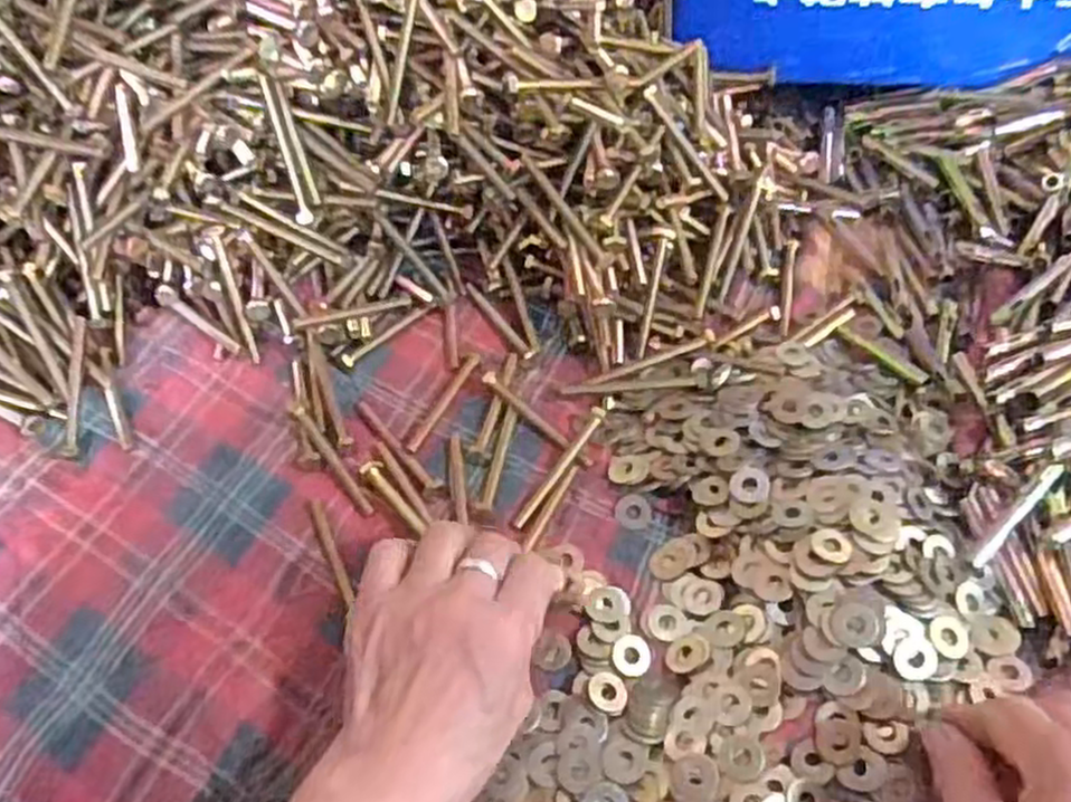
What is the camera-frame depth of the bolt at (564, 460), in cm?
47.8
